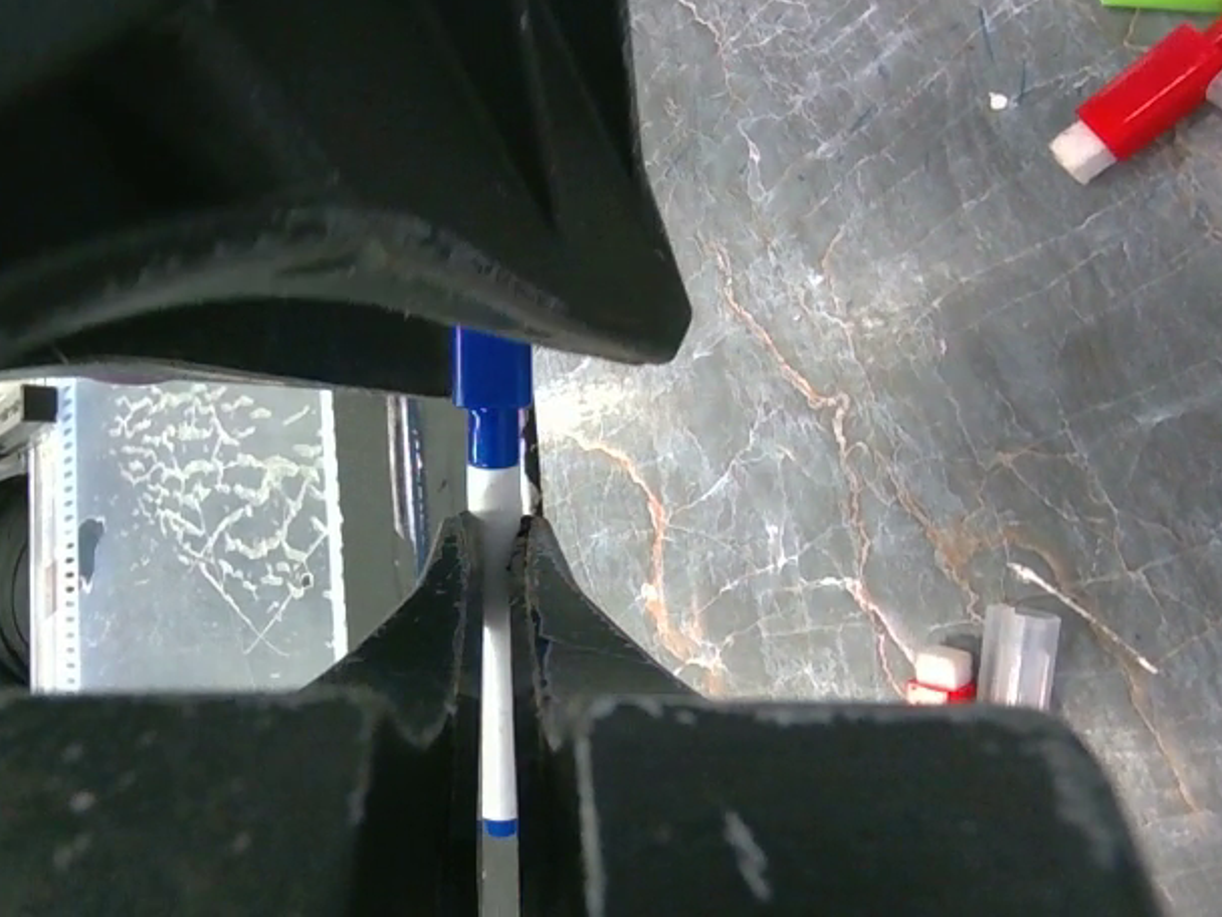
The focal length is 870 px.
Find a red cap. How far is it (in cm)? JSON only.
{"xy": [1158, 91], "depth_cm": 17.1}
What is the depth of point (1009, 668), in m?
0.191
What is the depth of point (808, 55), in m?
0.239
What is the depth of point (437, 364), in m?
0.160
